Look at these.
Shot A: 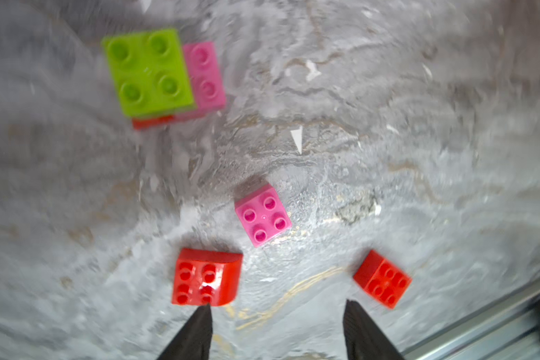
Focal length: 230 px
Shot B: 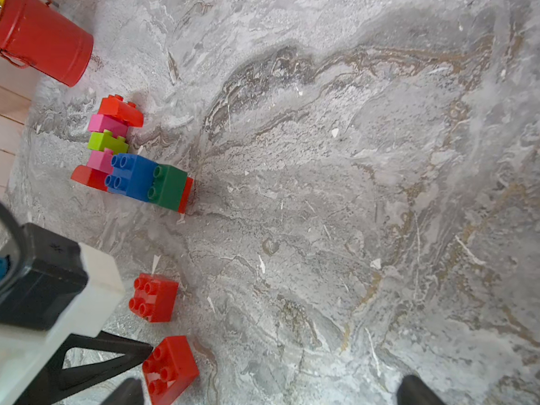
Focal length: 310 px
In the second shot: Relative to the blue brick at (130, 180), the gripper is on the right.
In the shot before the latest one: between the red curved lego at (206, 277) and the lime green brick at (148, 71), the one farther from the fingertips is the lime green brick.
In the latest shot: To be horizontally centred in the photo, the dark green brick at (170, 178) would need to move right.
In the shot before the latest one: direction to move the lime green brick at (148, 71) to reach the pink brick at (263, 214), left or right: right
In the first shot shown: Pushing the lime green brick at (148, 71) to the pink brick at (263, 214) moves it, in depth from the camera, farther
